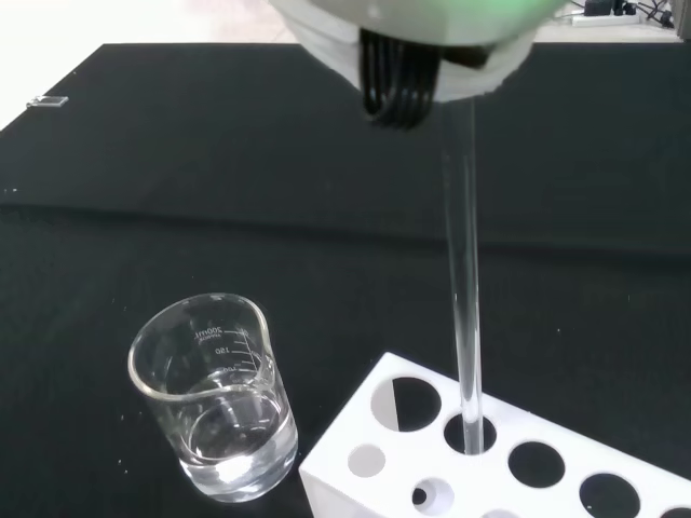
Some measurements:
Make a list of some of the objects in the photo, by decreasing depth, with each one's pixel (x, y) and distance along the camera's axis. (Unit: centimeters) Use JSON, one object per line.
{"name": "glass beaker", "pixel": [204, 366], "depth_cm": 37.2}
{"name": "white test tube rack", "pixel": [361, 467], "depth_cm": 27.6}

